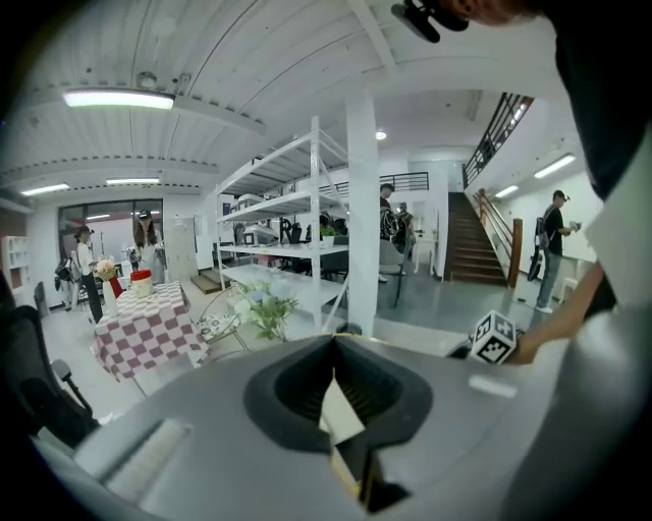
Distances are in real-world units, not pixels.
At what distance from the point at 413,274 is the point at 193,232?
19.714 feet

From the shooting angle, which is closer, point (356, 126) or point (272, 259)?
point (356, 126)

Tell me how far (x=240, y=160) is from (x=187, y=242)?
3.037 metres

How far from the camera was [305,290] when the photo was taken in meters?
1.494

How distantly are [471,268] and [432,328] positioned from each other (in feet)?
8.133

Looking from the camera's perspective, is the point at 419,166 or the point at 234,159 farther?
the point at 419,166

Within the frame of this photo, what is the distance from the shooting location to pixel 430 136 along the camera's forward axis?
4630 millimetres

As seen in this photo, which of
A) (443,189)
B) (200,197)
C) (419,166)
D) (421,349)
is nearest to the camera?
(421,349)

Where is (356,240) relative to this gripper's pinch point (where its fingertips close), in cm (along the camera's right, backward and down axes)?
(22.7, -123.2, -22.6)

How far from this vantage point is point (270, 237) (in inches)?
70.81

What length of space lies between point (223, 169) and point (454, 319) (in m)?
4.921

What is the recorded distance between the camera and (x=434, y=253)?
9.863 ft

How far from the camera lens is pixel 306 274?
95.86 inches

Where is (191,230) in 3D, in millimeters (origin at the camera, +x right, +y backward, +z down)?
(-4111, -3610, -881)

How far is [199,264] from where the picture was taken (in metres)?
3.910

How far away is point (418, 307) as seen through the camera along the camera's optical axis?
1.663 meters

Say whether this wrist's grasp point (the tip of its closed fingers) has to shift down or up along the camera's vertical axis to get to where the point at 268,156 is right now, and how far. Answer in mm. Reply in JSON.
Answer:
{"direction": "up", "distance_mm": 993}

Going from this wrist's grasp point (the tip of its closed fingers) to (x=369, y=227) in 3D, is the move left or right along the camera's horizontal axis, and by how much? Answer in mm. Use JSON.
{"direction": "right", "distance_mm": 339}

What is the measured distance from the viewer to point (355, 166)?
48.76 inches

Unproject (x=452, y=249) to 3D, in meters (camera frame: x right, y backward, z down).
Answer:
(2.302, -2.421, -0.192)

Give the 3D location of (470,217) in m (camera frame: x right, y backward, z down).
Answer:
(4.261, -3.608, -1.303)

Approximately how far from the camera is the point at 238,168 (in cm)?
264.4

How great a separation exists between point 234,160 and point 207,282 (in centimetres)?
297.7

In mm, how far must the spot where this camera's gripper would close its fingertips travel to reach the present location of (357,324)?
1497

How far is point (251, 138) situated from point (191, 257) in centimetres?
381.3

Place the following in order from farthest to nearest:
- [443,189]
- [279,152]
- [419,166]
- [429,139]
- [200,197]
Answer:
[419,166] → [429,139] → [200,197] → [443,189] → [279,152]

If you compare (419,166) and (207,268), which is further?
(419,166)
